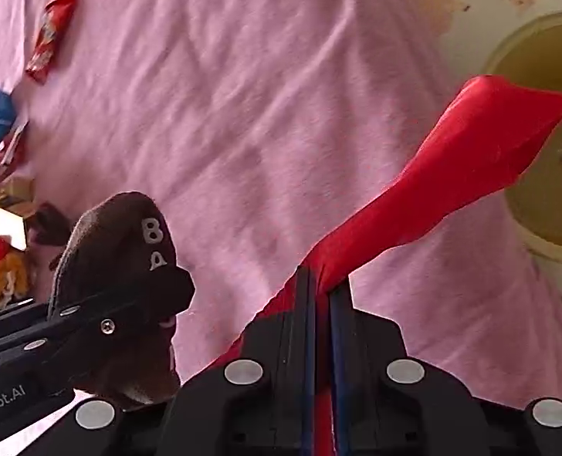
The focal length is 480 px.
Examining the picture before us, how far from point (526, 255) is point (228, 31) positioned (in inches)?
11.02

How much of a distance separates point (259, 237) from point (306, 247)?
36 millimetres

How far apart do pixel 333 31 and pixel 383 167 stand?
0.106 m

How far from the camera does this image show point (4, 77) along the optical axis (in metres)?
0.542

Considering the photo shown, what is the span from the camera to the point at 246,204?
0.329 meters

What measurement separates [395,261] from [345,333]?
18.6 centimetres

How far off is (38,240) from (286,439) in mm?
412

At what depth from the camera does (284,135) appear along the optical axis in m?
0.318

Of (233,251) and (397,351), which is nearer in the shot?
(397,351)

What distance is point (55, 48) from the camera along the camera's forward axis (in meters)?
0.464

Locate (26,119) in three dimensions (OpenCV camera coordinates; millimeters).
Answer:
(-305, -117, 496)

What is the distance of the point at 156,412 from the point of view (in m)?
0.079

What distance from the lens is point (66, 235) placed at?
16.17 inches

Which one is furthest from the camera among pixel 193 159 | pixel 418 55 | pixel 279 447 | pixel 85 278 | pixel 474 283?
pixel 193 159

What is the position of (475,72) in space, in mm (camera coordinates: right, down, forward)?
(332, -261, 730)

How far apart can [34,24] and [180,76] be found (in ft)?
0.991

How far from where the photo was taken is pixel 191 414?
0.239ft

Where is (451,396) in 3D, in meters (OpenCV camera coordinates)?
(0.028, 0.029, 0.074)

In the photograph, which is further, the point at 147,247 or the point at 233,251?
the point at 233,251

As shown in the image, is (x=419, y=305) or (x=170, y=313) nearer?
(x=170, y=313)

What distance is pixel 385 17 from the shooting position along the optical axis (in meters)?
0.315

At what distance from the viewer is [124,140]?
397 mm

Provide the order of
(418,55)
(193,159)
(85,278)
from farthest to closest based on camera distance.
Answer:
(193,159), (418,55), (85,278)
